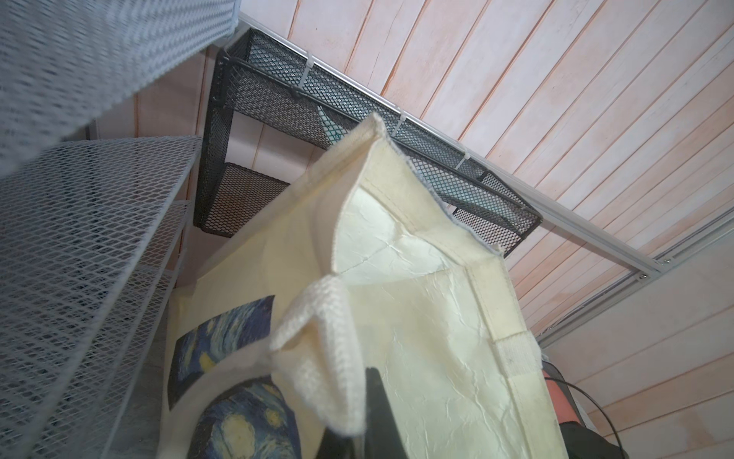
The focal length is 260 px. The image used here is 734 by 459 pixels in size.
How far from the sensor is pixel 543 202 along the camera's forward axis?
42.5 cm

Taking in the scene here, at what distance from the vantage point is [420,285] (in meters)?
0.243

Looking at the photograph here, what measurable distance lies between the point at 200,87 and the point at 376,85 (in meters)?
0.197

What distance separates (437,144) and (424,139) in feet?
0.064

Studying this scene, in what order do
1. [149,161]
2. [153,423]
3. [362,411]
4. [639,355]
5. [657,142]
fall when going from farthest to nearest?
[639,355]
[657,142]
[153,423]
[149,161]
[362,411]

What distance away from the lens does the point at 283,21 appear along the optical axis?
0.844 feet

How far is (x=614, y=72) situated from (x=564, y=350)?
30.91 inches

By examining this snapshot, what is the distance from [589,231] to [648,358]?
47.3 cm

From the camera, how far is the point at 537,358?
248 millimetres

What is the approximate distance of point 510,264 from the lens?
1.963ft

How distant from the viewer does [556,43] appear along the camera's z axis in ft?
1.064

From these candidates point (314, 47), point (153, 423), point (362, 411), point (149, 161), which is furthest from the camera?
point (153, 423)

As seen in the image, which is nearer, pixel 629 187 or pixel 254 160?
pixel 254 160

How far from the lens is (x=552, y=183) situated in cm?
47.5

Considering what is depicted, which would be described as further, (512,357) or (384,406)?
(512,357)

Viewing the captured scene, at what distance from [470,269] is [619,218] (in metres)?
0.575

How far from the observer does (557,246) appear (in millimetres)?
592

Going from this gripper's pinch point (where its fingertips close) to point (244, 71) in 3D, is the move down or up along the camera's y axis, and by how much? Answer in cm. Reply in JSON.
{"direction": "up", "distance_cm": 14.3}

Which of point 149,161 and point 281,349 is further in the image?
point 149,161

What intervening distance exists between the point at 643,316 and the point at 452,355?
82.9 cm

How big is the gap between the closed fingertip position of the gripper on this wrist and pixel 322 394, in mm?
27

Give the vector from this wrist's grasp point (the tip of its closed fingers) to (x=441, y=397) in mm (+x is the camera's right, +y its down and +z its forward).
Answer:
(70, 82, 129)

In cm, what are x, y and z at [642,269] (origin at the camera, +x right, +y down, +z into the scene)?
(71.3, 8.0, 64.8)

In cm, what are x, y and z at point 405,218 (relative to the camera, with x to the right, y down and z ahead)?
(3.5, -1.2, 20.3)

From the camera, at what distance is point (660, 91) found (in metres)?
0.398

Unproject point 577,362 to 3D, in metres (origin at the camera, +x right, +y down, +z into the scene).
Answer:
(0.671, 0.368, 0.794)

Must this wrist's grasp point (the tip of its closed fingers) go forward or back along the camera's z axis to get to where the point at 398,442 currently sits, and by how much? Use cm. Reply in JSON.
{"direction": "back", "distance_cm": 3.3}
